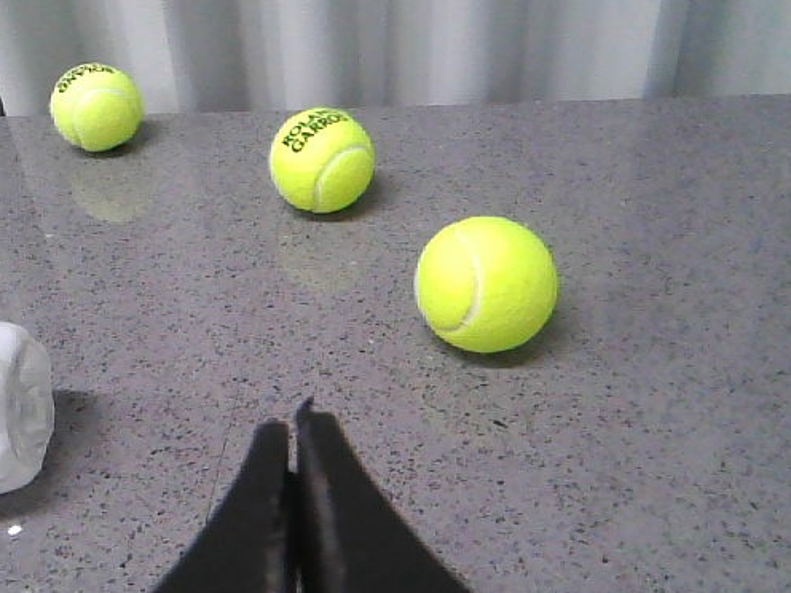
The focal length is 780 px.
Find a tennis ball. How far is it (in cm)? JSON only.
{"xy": [485, 284], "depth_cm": 35.7}
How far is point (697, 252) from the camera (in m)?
0.45
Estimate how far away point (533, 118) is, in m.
0.61
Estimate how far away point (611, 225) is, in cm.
47.7
